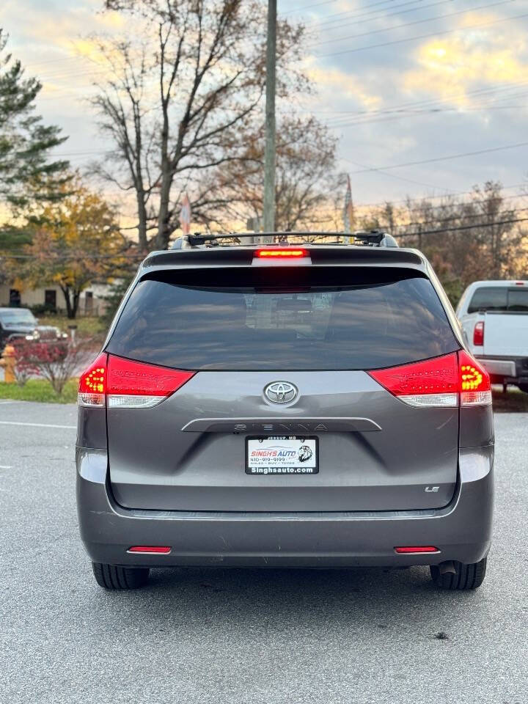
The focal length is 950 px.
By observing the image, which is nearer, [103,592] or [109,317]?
[103,592]

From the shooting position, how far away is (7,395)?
18.9m

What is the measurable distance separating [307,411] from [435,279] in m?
0.99

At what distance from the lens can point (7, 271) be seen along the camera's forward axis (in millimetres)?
68438

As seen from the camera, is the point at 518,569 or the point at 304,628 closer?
the point at 304,628

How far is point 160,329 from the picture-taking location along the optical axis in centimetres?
441

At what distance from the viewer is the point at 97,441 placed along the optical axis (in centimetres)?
444

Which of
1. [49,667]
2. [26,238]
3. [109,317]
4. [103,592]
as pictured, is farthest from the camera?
[26,238]

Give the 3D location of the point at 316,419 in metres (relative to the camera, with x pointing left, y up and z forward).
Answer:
(-0.23, -0.30, 4.22)

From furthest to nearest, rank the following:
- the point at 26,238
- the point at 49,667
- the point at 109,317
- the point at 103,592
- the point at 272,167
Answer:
1. the point at 26,238
2. the point at 109,317
3. the point at 272,167
4. the point at 103,592
5. the point at 49,667

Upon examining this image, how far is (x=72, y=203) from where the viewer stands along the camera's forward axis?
71625mm

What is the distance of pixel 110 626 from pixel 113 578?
19.2 inches

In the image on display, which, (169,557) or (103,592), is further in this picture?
(103,592)

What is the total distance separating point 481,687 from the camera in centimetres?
378

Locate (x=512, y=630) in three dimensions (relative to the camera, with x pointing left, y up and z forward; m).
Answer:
(-1.19, -1.32, 4.50)

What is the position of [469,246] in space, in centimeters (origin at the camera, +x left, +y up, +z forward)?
(-1489, 762, 6850)

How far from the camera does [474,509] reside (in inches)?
170

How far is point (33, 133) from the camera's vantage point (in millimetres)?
67188

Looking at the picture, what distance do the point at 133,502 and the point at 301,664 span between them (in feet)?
3.40

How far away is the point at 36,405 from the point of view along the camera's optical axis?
16.9 metres

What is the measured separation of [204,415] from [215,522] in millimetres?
480

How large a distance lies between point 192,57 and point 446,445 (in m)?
39.3

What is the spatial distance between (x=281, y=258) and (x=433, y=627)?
6.30 feet
